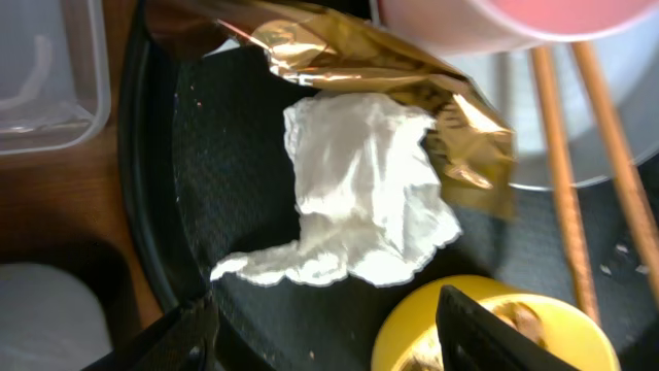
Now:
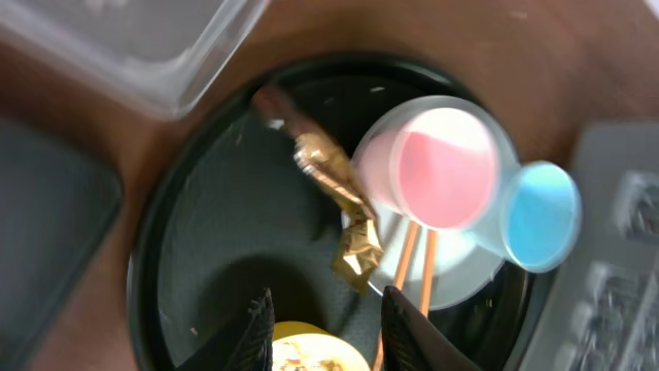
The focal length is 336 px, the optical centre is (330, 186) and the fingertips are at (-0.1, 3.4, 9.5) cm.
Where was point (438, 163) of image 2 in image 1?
out of view
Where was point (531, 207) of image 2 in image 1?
out of view
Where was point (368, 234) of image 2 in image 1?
[467, 117]
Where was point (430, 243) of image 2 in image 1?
[584, 64]
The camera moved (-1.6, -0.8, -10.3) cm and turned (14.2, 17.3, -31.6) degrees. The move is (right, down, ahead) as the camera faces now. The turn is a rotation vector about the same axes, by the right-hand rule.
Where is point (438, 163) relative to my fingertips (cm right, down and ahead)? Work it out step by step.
In image 1: out of view, so can't triangulate
Depth ≈ 24.3 cm
Right of the camera = (x - centre x) * depth / focal length = (438 - 330) * 24.3 / 336 = 7.8 cm
Down from the camera = (y - centre y) * depth / focal length = (163 - 186) * 24.3 / 336 = -1.7 cm
From the fingertips = (right, down, depth) - fingertips = (7.8, -1.7, 24.3) - (-0.1, 3.4, 9.5) = (7.9, -5.1, 14.8) cm
Between the fingers? no
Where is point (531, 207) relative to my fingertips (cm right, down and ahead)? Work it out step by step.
In image 1: out of view, so can't triangulate
Depth ≈ 27.1 cm
Right of the camera ≈ 16.4 cm
Down from the camera ≈ 1.7 cm
From the fingertips = (right, down, depth) - fingertips = (16.4, 1.7, 27.1) - (-0.1, 3.4, 9.5) = (16.5, -1.7, 17.6) cm
Between the fingers? no
